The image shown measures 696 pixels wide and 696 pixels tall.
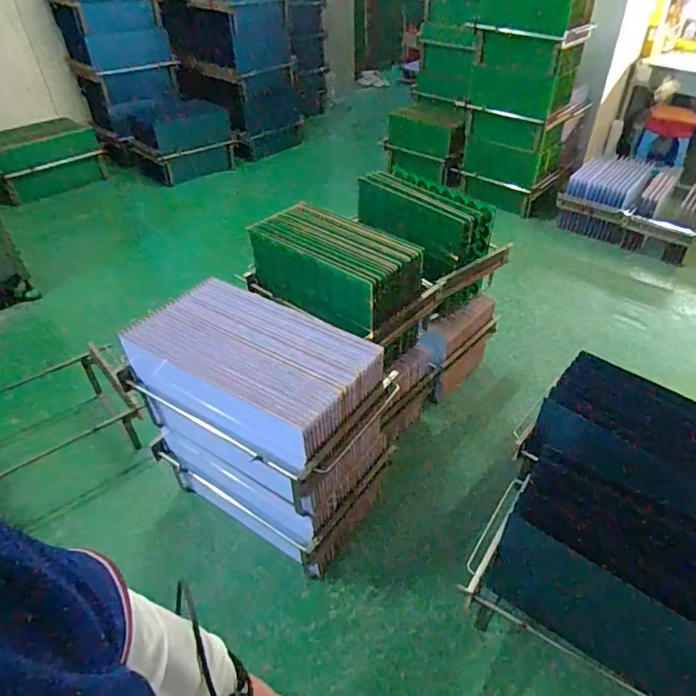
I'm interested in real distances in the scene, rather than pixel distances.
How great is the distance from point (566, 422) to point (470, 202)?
0.88 m

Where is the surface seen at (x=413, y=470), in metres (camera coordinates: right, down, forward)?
(0.250, 0.463, 1.919)

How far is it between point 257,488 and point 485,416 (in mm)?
966

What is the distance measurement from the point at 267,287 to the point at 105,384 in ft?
2.74

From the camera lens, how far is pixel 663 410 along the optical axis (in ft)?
5.03

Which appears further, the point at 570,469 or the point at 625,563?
the point at 570,469

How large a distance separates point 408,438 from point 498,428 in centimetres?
35.9

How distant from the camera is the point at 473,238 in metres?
1.87

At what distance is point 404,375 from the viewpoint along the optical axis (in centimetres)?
177.1

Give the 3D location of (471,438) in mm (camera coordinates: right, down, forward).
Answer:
(487, 356, 1980)

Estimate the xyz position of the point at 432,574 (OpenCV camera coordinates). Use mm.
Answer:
(260, 694, 1550)

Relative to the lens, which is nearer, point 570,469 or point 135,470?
point 570,469

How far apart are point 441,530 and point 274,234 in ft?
3.65

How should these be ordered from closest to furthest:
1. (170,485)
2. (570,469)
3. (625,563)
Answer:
(625,563)
(570,469)
(170,485)

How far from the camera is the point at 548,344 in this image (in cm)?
247.4

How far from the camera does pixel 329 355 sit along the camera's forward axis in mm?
1343

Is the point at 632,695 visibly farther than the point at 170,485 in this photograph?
No

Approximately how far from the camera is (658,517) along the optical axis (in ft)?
4.59

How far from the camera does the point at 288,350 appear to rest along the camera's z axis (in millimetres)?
1360

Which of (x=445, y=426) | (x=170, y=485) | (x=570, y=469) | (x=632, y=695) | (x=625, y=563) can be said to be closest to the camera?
(x=632, y=695)

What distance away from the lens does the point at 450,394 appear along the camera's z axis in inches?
86.45

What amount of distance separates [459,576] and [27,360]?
207.5 centimetres

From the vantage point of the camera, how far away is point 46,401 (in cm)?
215.5
